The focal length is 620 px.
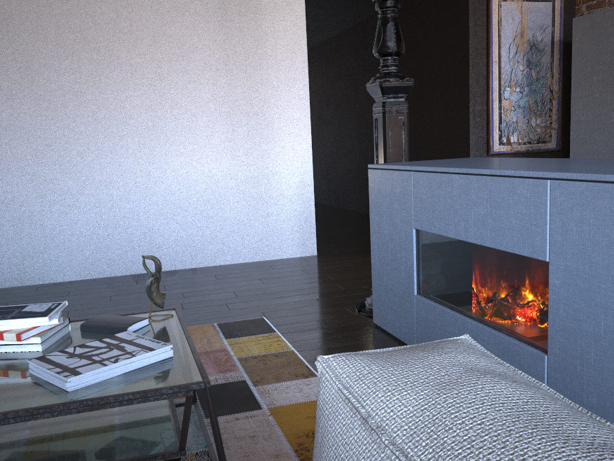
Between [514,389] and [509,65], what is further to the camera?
[509,65]

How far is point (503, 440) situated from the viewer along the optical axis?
627 mm

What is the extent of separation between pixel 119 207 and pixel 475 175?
3.34 meters

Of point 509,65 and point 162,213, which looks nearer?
point 162,213

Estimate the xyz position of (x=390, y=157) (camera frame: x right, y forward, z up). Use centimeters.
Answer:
(45, 338, 40)

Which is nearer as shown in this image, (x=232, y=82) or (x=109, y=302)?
(x=109, y=302)

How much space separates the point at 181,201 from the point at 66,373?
357 cm

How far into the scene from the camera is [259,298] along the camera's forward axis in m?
3.95

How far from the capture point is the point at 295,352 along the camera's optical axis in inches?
113

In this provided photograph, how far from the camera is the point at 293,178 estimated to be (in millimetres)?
5242

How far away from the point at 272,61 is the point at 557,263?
368 centimetres

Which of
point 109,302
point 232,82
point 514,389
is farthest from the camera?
point 232,82

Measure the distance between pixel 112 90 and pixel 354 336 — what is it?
2.87m

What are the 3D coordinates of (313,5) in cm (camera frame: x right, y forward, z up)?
(7, 678, 242)

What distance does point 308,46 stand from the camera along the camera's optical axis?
961 centimetres

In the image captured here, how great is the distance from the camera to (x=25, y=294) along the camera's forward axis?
4410 millimetres

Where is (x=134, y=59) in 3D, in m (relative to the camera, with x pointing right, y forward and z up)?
(-1.32, 4.76, 1.30)

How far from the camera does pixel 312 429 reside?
208cm

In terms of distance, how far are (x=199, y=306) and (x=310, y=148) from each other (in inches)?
77.3

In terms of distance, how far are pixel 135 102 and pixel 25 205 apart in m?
1.14

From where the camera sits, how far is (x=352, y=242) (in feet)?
19.6

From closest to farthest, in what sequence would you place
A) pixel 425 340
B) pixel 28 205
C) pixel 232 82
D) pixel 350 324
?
pixel 425 340 → pixel 350 324 → pixel 28 205 → pixel 232 82

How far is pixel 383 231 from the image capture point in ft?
9.95
